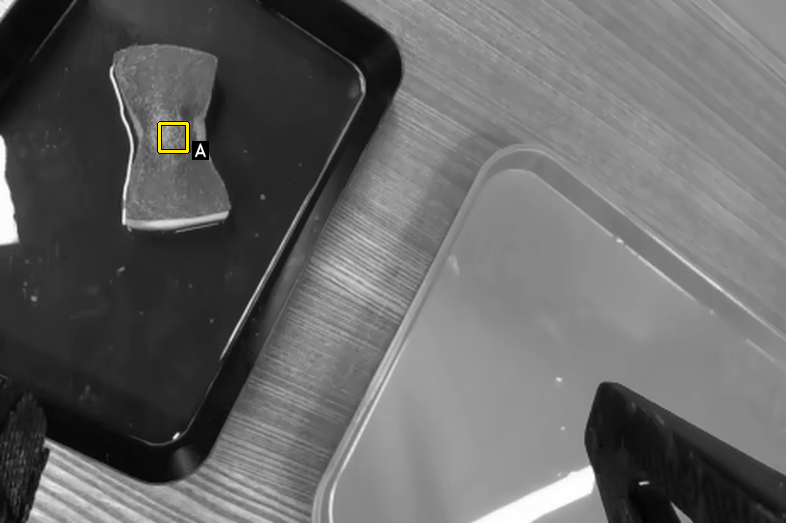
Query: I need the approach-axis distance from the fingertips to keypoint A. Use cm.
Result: 19.9
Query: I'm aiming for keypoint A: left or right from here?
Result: left
